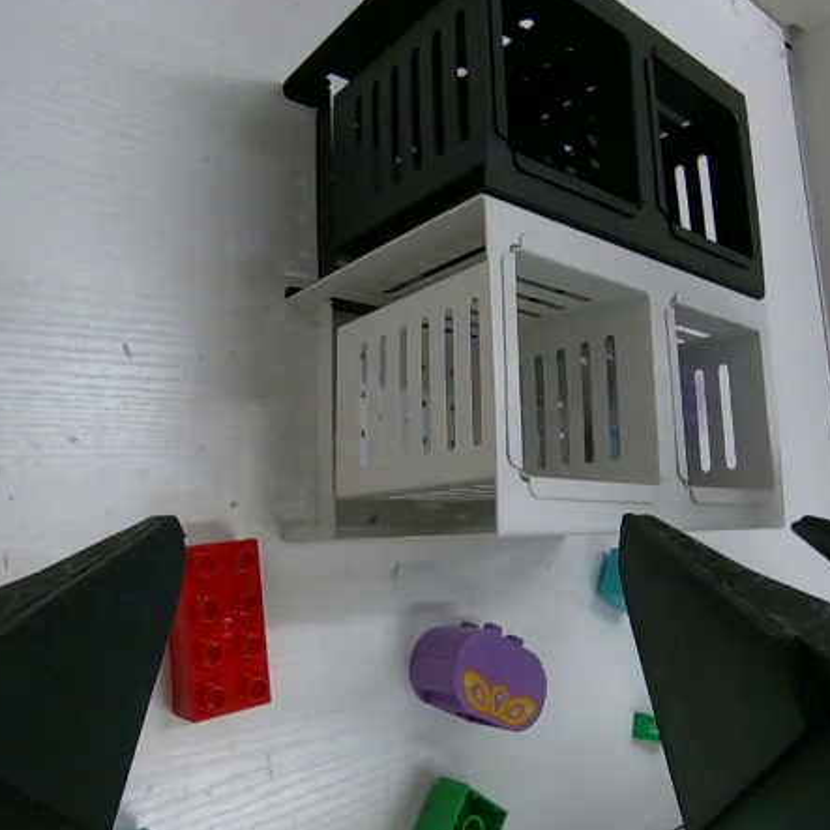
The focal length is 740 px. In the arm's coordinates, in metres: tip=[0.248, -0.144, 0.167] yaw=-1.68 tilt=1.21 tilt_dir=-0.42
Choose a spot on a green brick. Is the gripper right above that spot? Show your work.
Green brick: pixel (459, 825)
Going straight down, the gripper lands at: (136, 566)
Gap right in the picture ≈ 0.146 m
Gap up in the picture ≈ -0.114 m
Picture right, in the arm's axes = (cos(yaw), sin(yaw)) = (cos(-1.68), sin(-1.68)) = (-0.109, -0.994)
Picture up, in the arm's axes = (-sin(yaw), cos(yaw)) = (0.994, -0.109)
Move = gap right × picture right + gap up × picture up = 0.146 × (-0.109, -0.994) + (-0.114) × (0.994, -0.109) = (-0.129, -0.133) m
Target = tip + move = (0.248, -0.144) + (-0.129, -0.133) = (0.119, -0.277) m
Length of the move = √((-0.129)² + (-0.133)²) = 0.185 m
Lined up (within 0.02 m)? 0.185 ≥ 0.02, so no
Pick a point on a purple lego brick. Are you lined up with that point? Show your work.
Purple lego brick: pixel (476, 673)
Going straight down, the gripper lands at: (136, 566)
Gap right in the picture ≈ 0.145 m
Gap up in the picture ≈ -0.045 m
Picture right, in the arm's axes = (cos(yaw), sin(yaw)) = (cos(-1.68), sin(-1.68)) = (-0.109, -0.994)
Picture up, in the arm's axes = (-sin(yaw), cos(yaw)) = (0.994, -0.109)
Move = gap right × picture right + gap up × picture up = 0.145 × (-0.109, -0.994) + (-0.045) × (0.994, -0.109) = (-0.061, -0.139) m
Target = tip + move = (0.248, -0.144) + (-0.061, -0.139) = (0.187, -0.283) m
Length of the move = √((-0.061)² + (-0.139)²) = 0.152 m
Lined up (within 0.02 m)? 0.152 ≥ 0.02, so no
